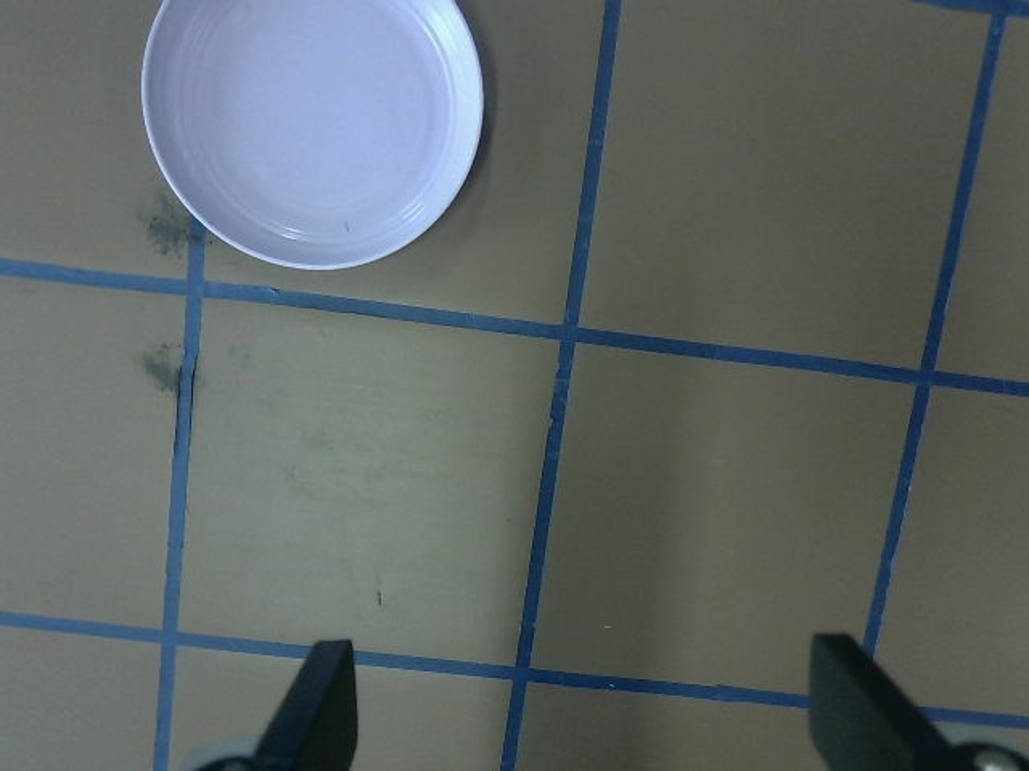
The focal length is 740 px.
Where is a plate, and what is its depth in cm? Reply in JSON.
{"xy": [312, 124], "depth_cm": 45.8}
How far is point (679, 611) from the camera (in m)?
0.51
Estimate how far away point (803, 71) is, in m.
0.47
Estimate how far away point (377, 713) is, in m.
0.52
